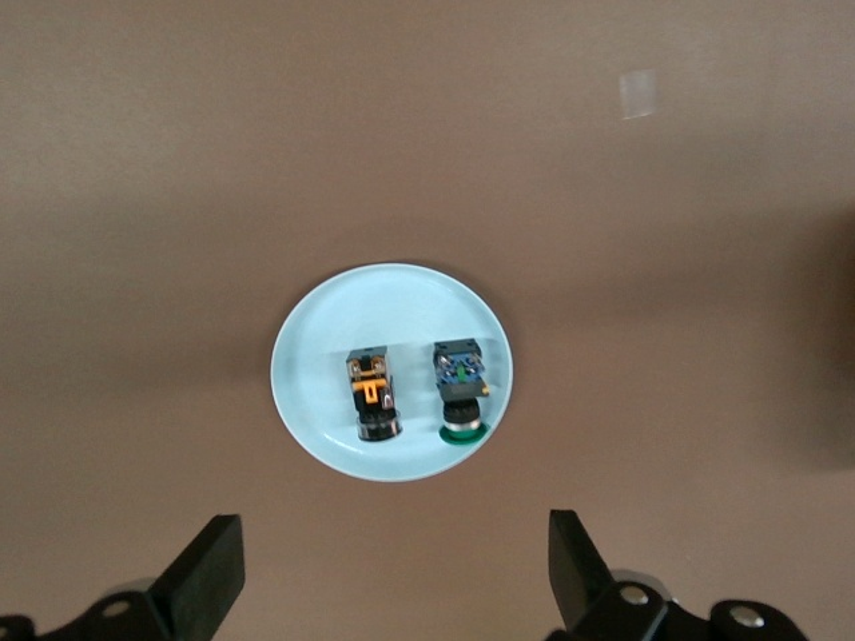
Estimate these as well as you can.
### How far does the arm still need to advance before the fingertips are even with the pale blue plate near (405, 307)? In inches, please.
9.5 inches from the fingertips.

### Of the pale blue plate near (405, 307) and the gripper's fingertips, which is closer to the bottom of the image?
The gripper's fingertips are nearer the bottom of the image than the pale blue plate near (405, 307).

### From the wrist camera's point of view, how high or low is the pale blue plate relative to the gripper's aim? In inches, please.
2.2 inches up in the wrist view.

